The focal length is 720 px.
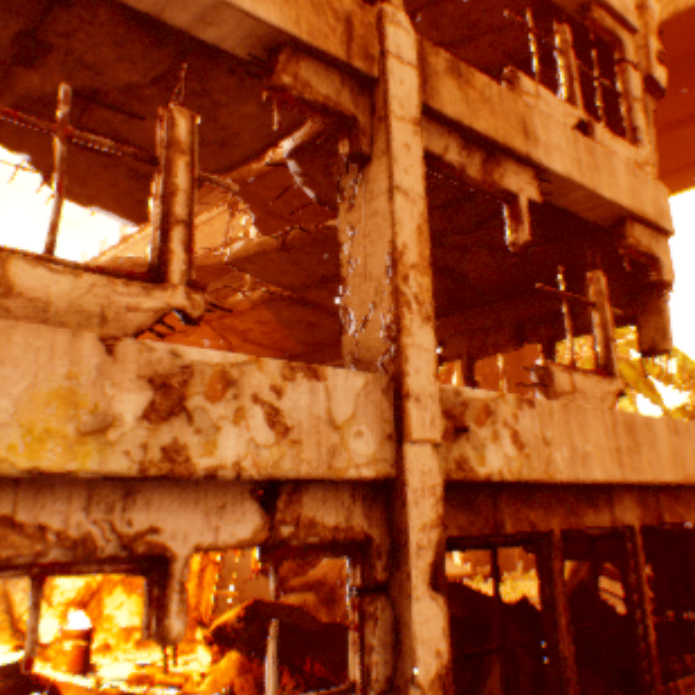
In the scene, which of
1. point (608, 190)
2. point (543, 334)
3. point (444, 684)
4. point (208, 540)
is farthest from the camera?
point (543, 334)

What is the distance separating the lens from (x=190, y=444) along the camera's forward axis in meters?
3.82

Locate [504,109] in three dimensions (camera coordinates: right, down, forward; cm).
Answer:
(150, -230, 667)

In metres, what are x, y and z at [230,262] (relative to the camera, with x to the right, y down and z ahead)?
(-1.76, -1.33, 10.76)

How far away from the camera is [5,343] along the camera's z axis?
10.7 feet

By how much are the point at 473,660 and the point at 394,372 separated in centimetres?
425

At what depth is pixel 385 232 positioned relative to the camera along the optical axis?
518 cm

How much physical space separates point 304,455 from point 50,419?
4.92 feet

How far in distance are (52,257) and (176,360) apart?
820 millimetres

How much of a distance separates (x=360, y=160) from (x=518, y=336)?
6.30m

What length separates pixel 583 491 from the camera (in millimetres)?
6543

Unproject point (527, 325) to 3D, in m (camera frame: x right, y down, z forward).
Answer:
(2.72, -0.39, 10.89)

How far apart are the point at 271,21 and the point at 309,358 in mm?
10075

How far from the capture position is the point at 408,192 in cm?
532

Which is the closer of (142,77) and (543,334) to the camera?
(142,77)

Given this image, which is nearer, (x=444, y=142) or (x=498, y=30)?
(x=444, y=142)

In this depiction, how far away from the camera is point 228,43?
4939 mm

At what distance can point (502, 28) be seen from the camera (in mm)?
9595

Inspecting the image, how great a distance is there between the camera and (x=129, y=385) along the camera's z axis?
3646 mm

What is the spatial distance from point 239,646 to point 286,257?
5.27 meters

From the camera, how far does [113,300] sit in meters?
3.76

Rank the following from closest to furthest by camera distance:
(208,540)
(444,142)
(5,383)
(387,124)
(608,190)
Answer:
(5,383) → (208,540) → (387,124) → (444,142) → (608,190)

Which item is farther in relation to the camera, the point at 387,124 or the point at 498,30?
the point at 498,30
